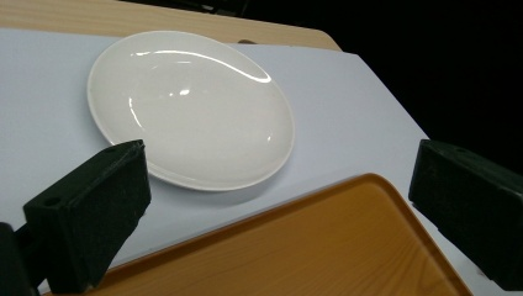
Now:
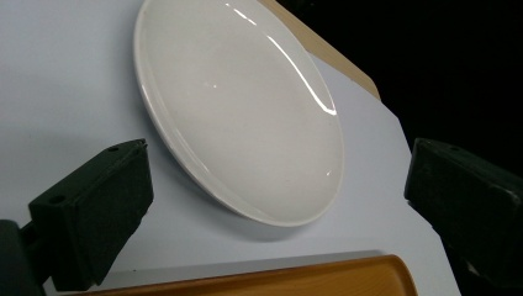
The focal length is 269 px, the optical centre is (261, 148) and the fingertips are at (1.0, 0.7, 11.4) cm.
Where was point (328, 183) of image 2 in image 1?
[282, 139]
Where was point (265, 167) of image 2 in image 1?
[225, 151]
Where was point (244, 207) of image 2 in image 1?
[216, 185]
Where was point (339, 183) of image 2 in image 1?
[291, 136]
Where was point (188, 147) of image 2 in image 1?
[155, 163]
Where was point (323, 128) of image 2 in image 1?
[264, 96]
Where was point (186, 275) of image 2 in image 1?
[180, 240]
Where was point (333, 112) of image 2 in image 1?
[268, 79]
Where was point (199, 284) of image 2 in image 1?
[192, 241]
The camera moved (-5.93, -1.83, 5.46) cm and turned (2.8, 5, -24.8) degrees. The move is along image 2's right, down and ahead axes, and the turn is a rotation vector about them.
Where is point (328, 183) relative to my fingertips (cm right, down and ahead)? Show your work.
In image 1: (282, 139)
Lens distortion: small
Without the rotation = (282, 139) rotated by (-2.8, -5, 24.8) degrees = (258, 156)
Disparity in x = 258 − 328 = -70 px
Pixels from centre = 258 − 261 = -3 px
Depth = (focal length × move right − pixels from centre × move ahead) ÷ disparity = (269 × (-5.93) − (-3) × 5.46) ÷ (-70) = (-1595.17 − (-16.38)) ÷ (-70) = -1578.79 ÷ (-70) = 22.6 cm
Right of the camera = (x − centre x) × depth ÷ focal length = (328 − 261) × 22.6 ÷ 269 = 5.6 cm
Down from the camera = (y − centre y) × depth ÷ focal length = (183 − 148) × 22.6 ÷ 269 = 2.9 cm
Offset = (right, down, depth) − fingertips = (5.6, 2.9, 22.6) − (1.0, 0.7, 11.4) = (4.6, 2.2, 11.2) cm
Would closing now pinch that exact spot? no
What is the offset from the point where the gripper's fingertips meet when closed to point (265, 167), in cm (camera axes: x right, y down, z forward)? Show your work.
In image 1: (225, 151)
Lens distortion: small
Without the rotation = (225, 151) rotated by (-2.8, -5, 24.8) degrees = (201, 143)
Disparity in x = 201 − 265 = -64 px
Pixels from centre = 201 − 261 = -60 px
Depth = (focal length × move right − pixels from centre × move ahead) ÷ disparity = (269 × (-5.93) − (-60) × 5.46) ÷ (-64) = (-1595.17 − (-327.6)) ÷ (-64) = -1267.57 ÷ (-64) = 19.8 cm
Right of the camera = (x − centre x) × depth ÷ focal length = (265 − 261) × 19.8 ÷ 269 = 0.3 cm
Down from the camera = (y − centre y) × depth ÷ focal length = (167 − 148) × 19.8 ÷ 269 = 1.4 cm
Offset = (right, down, depth) − fingertips = (0.3, 1.4, 19.8) − (1.0, 0.7, 11.4) = (-0.7, 0.7, 8.4) cm
Would closing now pinch that exact spot? no
